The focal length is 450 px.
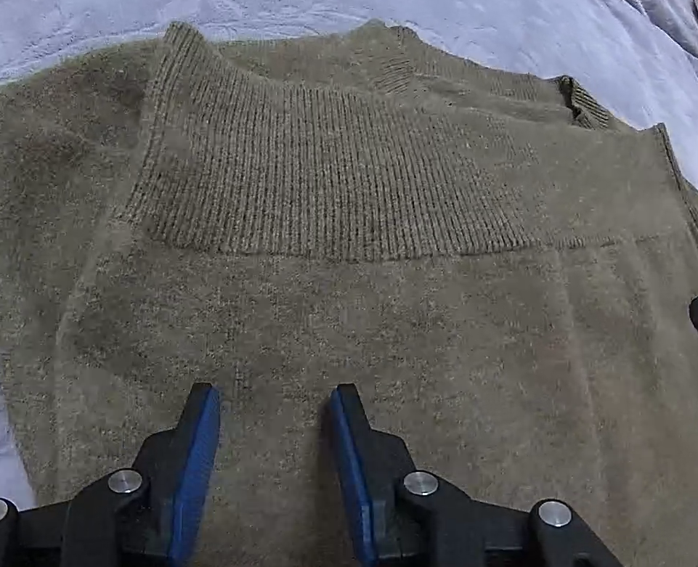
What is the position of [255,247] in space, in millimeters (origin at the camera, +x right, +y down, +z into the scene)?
(-28, -11, 132)

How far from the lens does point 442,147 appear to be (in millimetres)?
174

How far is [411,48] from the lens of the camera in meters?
0.20

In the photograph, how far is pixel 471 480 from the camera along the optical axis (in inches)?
4.92

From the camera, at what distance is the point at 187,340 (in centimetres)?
11.4

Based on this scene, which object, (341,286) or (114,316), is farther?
(341,286)

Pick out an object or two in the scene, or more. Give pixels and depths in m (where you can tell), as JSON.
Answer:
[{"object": "ribbed band", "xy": [306, 165]}, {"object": "taupe knit sweater", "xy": [415, 368], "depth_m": 0.133}]

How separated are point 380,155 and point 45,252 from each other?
0.12 m

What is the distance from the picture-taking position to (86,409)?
0.10 meters

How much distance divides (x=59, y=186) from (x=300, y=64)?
0.11 metres

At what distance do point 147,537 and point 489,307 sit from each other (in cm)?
12.7

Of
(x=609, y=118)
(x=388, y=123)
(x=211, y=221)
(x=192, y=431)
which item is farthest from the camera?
(x=609, y=118)

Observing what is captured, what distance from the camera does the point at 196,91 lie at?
14.0 centimetres

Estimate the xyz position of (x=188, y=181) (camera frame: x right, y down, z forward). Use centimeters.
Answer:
(-4.8, -3.1, 12.8)

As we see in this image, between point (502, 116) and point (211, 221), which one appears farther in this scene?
point (502, 116)

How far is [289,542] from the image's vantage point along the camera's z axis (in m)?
0.10

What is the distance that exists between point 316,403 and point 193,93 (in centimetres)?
11.0

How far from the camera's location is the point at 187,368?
0.11 metres
